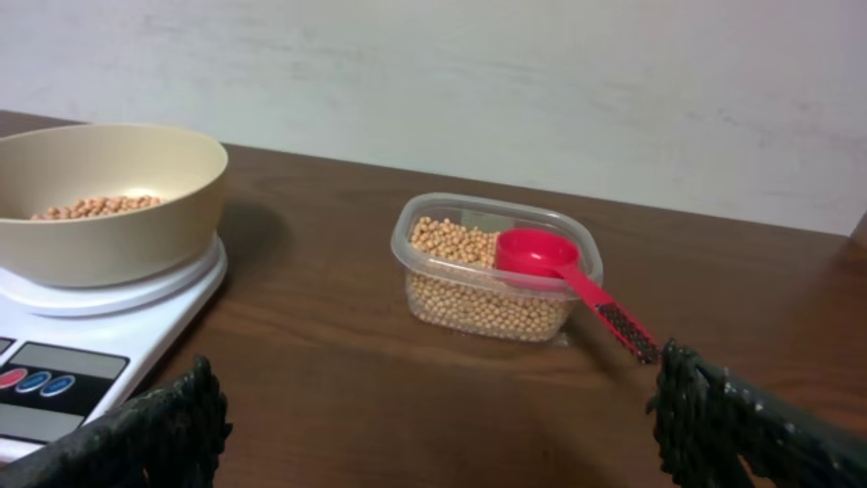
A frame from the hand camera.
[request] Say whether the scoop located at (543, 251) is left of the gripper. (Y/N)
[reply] N
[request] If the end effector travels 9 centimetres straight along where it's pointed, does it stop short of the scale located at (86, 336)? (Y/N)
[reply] Y
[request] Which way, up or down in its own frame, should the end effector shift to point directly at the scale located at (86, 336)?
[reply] Down
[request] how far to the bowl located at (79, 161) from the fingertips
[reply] Roughly 39.7 centimetres
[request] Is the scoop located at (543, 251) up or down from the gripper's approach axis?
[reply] Down
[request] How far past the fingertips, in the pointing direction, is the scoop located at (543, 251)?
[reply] Roughly 25.2 centimetres
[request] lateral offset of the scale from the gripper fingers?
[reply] 21.9 centimetres to the left
